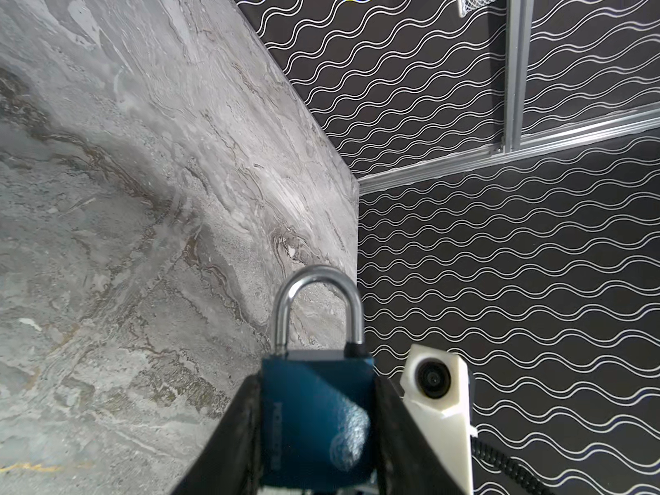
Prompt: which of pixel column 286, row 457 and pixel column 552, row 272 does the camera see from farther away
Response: pixel column 552, row 272

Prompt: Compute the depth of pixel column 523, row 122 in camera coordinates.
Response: 63.9 cm

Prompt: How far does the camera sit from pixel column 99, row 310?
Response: 23.0 cm

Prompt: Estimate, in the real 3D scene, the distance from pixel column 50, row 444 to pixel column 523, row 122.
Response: 87.8 cm

